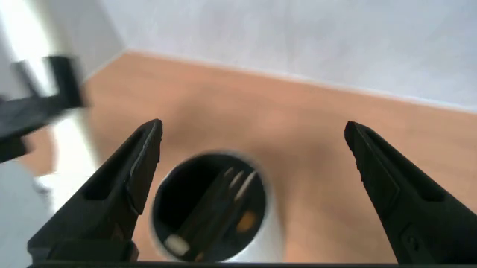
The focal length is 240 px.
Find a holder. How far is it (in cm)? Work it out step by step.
Pixel: (223, 222)
Edge pixels: (153, 206), (276, 206)
Size in pixels = 276 - 153 = 123 px
True size ≈ 14.7 cm
Depth = focal length × true size / size in pixels = 240 × 14.7 / 123 = 28.7 cm
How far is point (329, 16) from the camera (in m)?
0.511
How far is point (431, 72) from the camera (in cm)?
47.9
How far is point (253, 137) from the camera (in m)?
0.625
